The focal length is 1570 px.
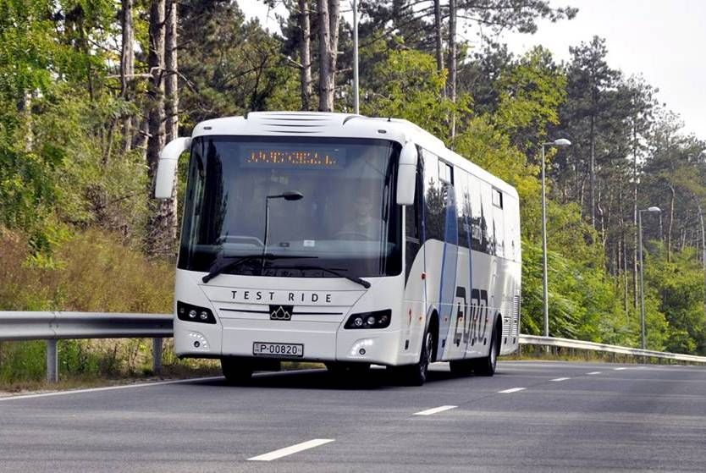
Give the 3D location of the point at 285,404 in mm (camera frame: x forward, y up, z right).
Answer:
(14930, -1607, -642)

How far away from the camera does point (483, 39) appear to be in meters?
66.8

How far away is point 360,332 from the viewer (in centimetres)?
1775

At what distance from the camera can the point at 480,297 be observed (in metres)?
24.1

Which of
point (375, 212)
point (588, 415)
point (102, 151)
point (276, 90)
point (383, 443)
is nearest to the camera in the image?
point (383, 443)

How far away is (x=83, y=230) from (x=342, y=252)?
1133 cm

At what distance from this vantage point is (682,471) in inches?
384

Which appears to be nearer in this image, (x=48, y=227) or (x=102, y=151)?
(x=48, y=227)

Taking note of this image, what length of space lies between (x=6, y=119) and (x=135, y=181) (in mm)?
12271

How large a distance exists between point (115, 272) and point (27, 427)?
14141mm

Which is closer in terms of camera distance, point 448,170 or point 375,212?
point 375,212

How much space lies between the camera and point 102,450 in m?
10.1

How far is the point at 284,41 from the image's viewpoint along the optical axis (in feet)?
225

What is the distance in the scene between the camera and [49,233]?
20328 mm

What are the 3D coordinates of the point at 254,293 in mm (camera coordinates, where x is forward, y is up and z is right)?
(17781, -644, -1120)

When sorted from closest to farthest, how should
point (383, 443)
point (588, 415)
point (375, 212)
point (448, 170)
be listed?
point (383, 443)
point (588, 415)
point (375, 212)
point (448, 170)

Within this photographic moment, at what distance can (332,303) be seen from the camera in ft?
58.2

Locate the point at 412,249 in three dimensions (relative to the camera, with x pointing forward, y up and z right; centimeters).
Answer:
(1861, -15, 71)

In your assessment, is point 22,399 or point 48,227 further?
point 48,227

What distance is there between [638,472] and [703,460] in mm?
943

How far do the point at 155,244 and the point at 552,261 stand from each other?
3888 centimetres

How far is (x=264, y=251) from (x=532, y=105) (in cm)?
4585

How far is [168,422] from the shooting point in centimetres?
1241
